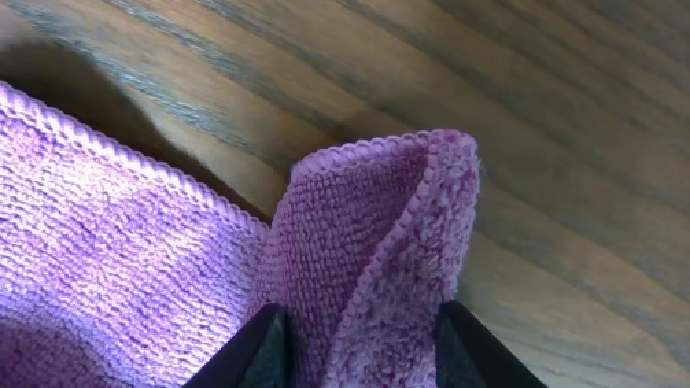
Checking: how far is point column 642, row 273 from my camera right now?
13.7 centimeters

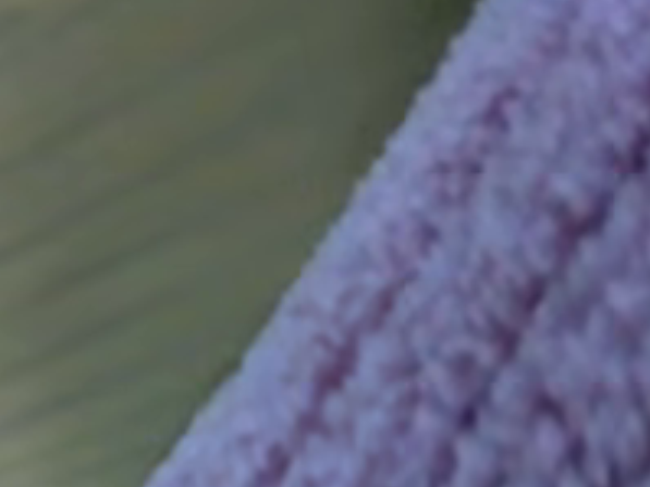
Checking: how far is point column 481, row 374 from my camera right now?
7.8 centimeters

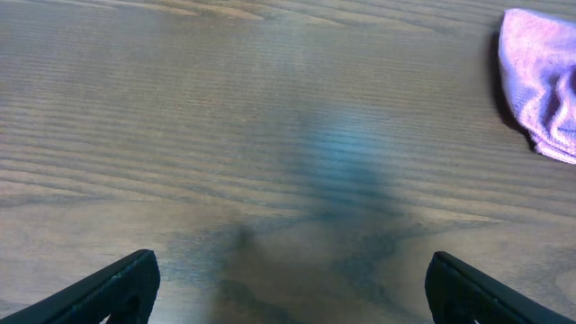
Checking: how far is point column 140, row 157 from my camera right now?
19.8 centimeters

